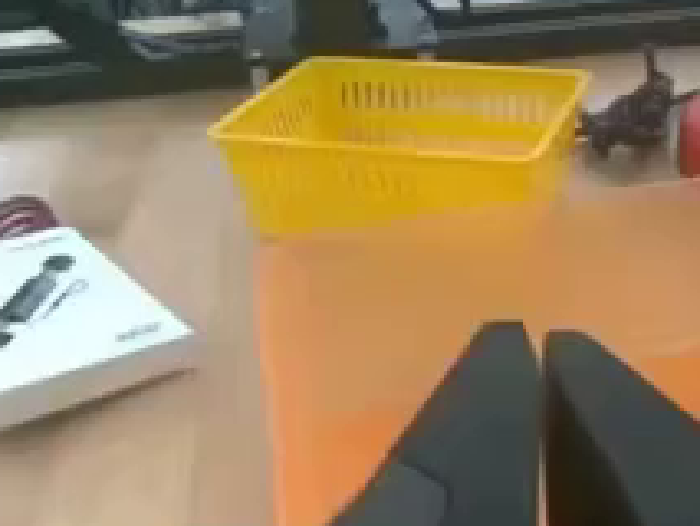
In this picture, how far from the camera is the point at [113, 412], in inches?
15.7in

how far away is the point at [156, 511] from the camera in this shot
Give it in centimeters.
34.9cm

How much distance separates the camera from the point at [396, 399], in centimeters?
38.8cm

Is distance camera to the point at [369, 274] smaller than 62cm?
Yep

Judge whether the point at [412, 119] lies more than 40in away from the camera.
Nope

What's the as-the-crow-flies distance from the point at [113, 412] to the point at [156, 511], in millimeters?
61mm

